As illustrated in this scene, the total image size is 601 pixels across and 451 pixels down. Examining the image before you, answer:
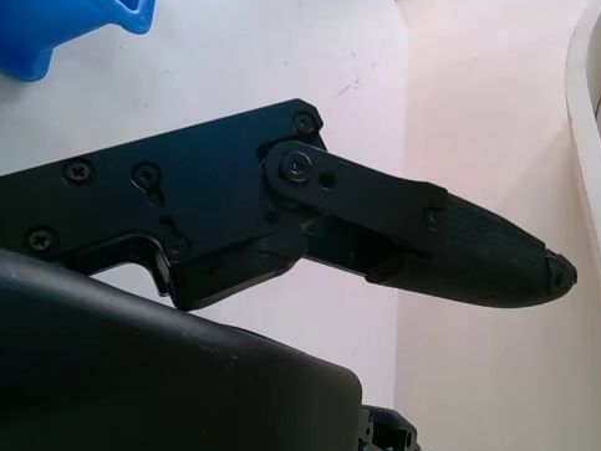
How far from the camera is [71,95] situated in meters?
0.245

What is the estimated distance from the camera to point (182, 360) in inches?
2.52

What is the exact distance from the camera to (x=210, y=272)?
3.39 inches

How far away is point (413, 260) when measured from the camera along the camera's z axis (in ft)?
0.307

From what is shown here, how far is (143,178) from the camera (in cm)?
8.3

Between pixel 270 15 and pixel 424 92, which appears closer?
pixel 270 15

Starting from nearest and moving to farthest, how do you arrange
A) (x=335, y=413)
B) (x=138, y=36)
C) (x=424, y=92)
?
(x=335, y=413) → (x=138, y=36) → (x=424, y=92)

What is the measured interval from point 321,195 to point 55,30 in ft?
0.537

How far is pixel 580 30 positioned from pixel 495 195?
0.237m

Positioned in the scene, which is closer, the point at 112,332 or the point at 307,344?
the point at 112,332

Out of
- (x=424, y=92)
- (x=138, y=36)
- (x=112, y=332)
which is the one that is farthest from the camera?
(x=424, y=92)

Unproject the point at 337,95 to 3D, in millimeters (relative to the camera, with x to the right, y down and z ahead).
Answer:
(39, -135, 511)

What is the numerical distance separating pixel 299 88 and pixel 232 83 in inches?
3.81

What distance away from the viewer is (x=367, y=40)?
607mm

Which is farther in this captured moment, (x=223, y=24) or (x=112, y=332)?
(x=223, y=24)

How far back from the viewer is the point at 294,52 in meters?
0.441

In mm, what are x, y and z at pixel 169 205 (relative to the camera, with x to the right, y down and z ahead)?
(-22, -3, 84)

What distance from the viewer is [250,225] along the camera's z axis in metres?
0.087

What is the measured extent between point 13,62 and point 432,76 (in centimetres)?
75.8

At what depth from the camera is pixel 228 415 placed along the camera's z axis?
0.067 meters

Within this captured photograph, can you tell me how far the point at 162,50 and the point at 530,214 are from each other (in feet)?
1.709

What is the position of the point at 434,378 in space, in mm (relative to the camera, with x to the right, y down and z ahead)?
(165, 188, 584)

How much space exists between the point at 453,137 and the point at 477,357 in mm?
357
